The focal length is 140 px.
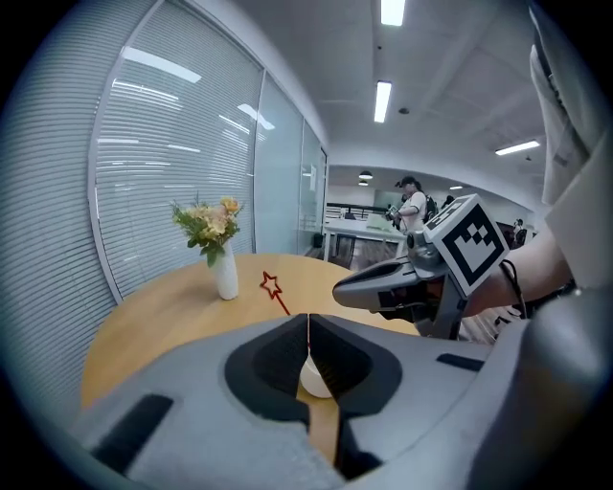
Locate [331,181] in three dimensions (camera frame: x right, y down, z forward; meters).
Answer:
(0.875, -2.203, 4.838)

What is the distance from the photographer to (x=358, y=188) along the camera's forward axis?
15.568 feet

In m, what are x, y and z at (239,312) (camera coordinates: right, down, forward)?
(-0.201, 0.208, 0.387)

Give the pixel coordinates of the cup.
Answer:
[315,378]

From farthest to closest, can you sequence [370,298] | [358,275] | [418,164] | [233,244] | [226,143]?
[418,164]
[233,244]
[226,143]
[358,275]
[370,298]

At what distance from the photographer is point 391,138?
9.825 feet

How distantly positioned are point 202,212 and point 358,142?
14.199ft

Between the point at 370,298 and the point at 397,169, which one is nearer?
the point at 370,298

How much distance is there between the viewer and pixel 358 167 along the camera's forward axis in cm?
381.2

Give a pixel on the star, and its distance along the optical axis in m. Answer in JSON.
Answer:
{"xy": [274, 286], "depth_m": 0.536}

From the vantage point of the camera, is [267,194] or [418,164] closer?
[267,194]

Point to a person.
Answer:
(411,205)

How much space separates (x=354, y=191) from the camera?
4.854m

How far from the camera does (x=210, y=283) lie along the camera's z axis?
20.15 inches

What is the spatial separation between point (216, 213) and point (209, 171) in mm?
657

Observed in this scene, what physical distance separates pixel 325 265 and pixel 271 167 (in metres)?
1.177

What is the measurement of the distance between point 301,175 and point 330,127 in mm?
2610

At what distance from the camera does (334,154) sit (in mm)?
3626

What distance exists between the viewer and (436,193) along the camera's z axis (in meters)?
3.844

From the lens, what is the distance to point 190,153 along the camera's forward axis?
0.595 metres
